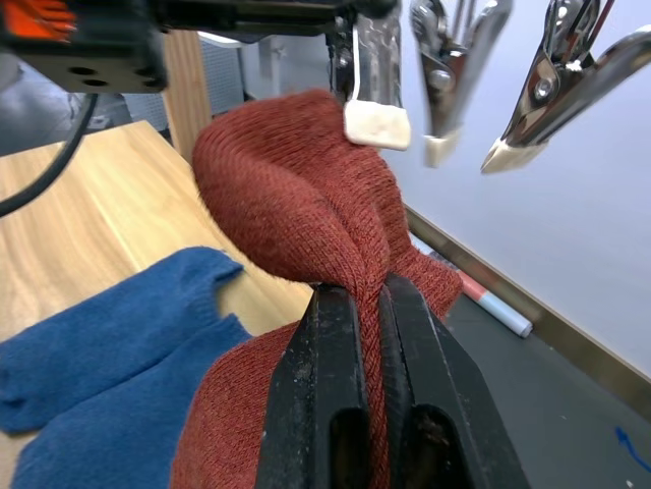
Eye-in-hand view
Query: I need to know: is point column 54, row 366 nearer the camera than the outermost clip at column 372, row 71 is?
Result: no
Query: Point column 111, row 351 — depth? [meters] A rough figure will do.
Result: Somewhere near 0.26 m.
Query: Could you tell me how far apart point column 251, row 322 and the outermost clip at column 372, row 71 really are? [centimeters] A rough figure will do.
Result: About 22 cm.
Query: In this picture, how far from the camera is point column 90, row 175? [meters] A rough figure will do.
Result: About 0.42 m from the camera.
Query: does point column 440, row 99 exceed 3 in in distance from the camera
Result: yes
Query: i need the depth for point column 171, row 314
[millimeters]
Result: Estimated at 285 mm.
